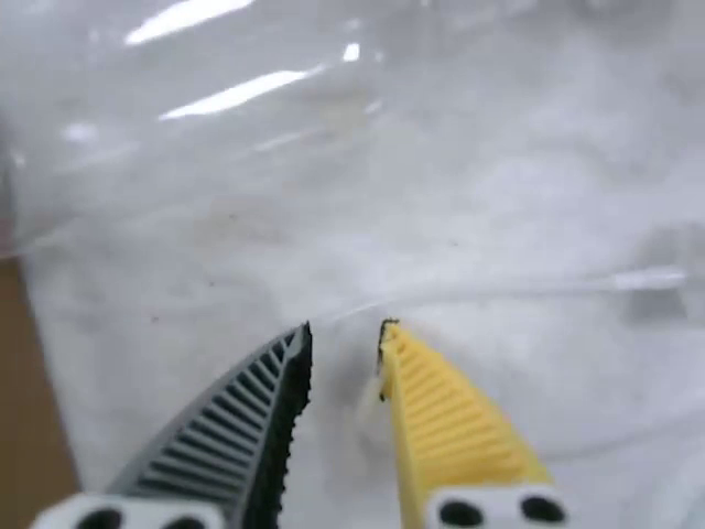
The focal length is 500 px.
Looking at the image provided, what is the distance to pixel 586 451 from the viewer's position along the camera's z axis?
154 mm

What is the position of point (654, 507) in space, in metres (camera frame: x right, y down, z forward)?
(0.096, 0.076, 0.158)

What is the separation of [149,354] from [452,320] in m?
0.10

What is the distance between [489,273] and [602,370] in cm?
4.4

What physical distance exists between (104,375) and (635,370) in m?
0.16

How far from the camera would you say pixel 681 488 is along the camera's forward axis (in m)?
0.15

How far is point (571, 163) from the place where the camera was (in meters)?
0.14

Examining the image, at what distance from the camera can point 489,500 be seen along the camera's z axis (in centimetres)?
8.4

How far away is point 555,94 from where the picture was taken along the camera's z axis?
0.14 m

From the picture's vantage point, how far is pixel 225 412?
98 mm

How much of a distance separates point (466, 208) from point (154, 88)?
0.09m

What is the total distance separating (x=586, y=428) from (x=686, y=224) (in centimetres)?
6.5

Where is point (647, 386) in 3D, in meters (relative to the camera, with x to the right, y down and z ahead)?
(0.085, 0.035, 0.146)

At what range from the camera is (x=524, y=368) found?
14.9 cm

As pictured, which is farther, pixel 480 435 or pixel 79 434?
pixel 79 434

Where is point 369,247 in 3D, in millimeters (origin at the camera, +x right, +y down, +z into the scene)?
(5, -6, 148)

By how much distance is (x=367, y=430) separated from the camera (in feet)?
0.53

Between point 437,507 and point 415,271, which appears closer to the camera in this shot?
point 437,507

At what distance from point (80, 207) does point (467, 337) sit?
0.12m

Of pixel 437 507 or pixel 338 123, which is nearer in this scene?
pixel 437 507

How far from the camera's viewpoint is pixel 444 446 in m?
0.10
